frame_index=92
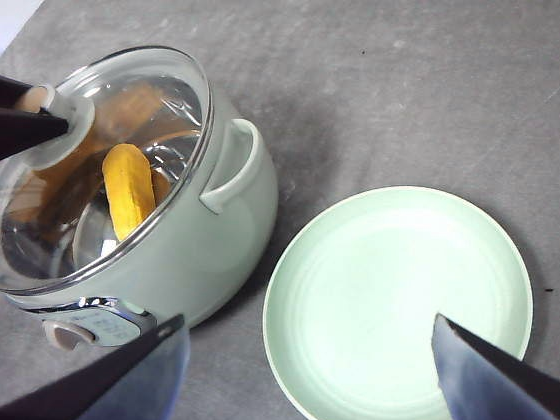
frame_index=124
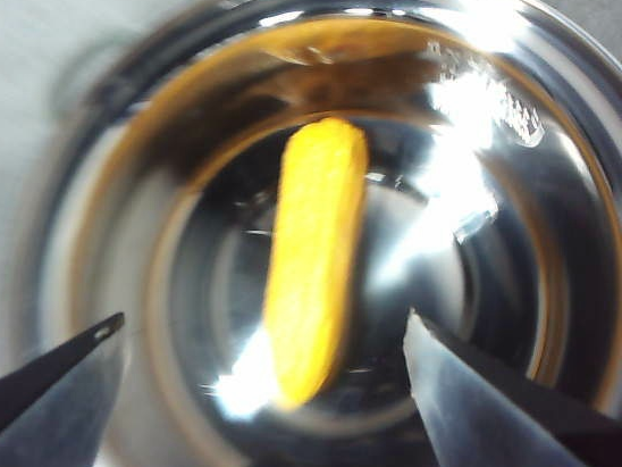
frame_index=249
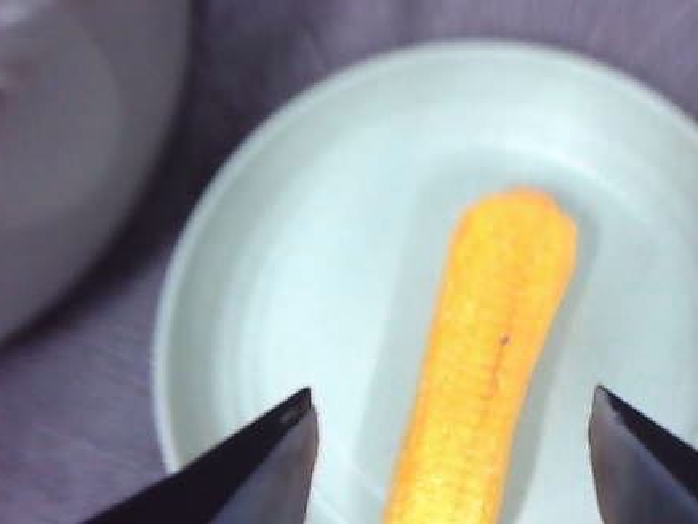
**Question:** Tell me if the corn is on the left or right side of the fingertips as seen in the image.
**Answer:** Right

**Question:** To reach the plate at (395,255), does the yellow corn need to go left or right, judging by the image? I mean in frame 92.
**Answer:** Right

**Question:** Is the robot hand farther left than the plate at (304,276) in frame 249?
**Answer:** No

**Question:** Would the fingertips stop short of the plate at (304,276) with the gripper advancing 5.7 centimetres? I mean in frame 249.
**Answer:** Yes

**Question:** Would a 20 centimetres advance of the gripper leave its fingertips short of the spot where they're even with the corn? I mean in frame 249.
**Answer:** No

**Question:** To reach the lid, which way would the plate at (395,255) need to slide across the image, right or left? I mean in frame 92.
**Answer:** Left

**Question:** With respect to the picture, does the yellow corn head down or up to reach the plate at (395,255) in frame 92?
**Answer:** Down

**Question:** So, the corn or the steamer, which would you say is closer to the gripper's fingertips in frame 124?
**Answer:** The corn

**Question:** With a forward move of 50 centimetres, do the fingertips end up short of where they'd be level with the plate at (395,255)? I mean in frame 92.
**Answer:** No

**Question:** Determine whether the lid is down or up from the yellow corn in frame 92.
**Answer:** Down

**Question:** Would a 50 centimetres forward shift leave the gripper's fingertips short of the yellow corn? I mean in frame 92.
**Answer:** No

